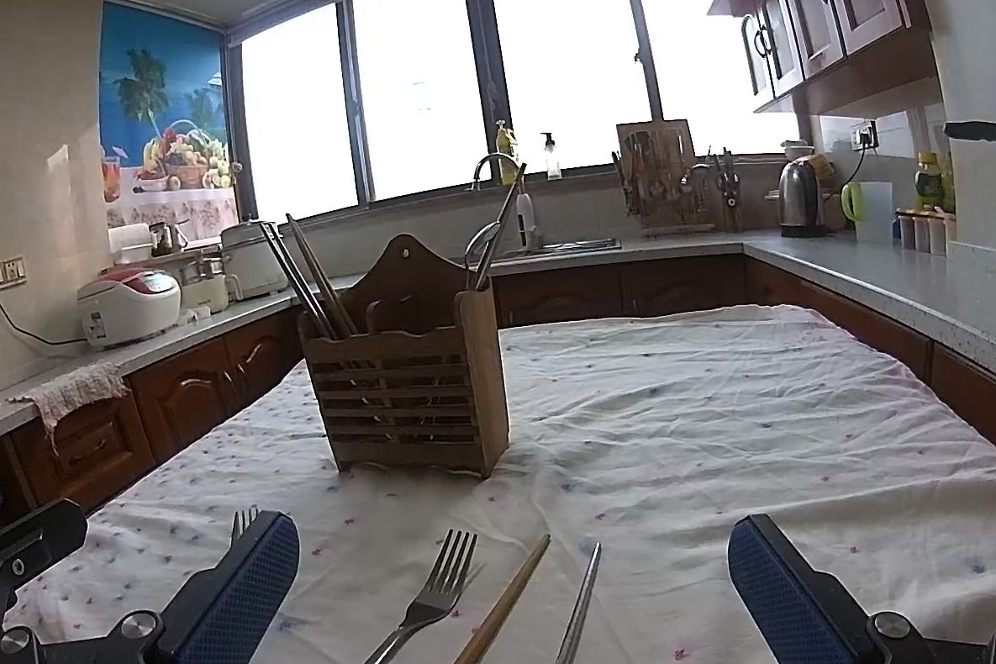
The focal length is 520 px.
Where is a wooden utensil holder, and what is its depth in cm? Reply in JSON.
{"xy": [413, 392], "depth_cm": 37.6}
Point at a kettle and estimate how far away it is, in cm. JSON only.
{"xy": [800, 192], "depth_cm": 125.0}
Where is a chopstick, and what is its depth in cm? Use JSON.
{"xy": [468, 655], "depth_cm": 20.9}
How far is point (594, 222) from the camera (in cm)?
190.1
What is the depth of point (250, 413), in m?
0.60
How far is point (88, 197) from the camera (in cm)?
125.4
